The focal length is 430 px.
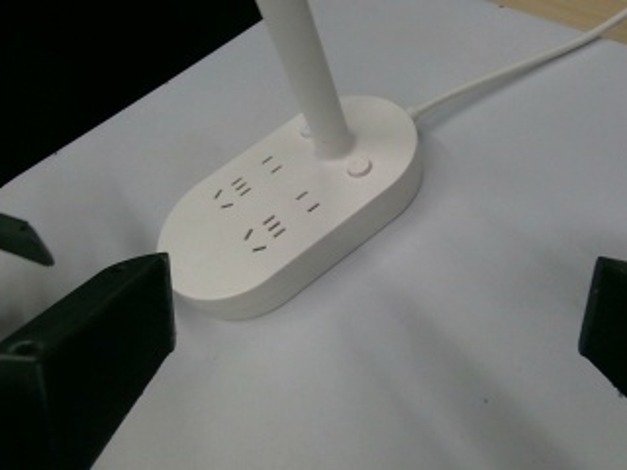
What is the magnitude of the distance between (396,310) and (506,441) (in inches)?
3.10

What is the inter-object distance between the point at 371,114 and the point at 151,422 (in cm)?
22.4

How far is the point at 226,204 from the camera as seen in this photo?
270mm

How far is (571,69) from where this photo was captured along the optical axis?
28.2cm

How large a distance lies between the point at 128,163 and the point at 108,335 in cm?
34.6

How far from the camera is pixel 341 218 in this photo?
23.6 cm

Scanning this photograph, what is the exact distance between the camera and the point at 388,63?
1.149ft

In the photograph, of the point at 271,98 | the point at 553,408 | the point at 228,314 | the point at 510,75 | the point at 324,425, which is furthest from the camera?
the point at 271,98

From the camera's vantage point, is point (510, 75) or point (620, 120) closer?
point (620, 120)

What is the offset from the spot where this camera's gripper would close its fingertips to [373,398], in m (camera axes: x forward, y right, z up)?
(0.095, 0.015, -0.073)

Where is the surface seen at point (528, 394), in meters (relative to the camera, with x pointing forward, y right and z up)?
(0.185, 0.096, -0.071)

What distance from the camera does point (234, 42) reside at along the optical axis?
1.478 ft

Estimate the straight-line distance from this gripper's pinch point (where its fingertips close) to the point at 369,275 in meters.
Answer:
0.136

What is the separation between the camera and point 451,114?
295 millimetres

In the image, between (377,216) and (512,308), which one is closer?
(512,308)

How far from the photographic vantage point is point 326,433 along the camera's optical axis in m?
0.205

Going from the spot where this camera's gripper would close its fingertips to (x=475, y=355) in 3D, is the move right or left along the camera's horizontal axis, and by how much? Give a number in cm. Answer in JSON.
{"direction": "right", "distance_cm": 6.4}

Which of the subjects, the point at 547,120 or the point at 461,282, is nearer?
the point at 461,282

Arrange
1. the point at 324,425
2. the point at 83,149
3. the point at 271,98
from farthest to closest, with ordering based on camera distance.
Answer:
1. the point at 83,149
2. the point at 271,98
3. the point at 324,425

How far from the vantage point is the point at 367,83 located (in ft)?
1.129

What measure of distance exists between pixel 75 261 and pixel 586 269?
342 mm

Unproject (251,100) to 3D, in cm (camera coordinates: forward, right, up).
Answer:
(37.9, -5.4, 11.9)

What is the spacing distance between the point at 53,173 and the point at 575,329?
1.442ft

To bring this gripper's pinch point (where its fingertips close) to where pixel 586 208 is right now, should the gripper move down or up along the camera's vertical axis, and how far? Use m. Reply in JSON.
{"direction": "up", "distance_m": 0.021}

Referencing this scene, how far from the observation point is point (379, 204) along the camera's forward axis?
0.795 ft

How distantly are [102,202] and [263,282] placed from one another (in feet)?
0.679

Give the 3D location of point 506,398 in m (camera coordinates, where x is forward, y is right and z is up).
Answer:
(0.187, 0.087, -0.074)
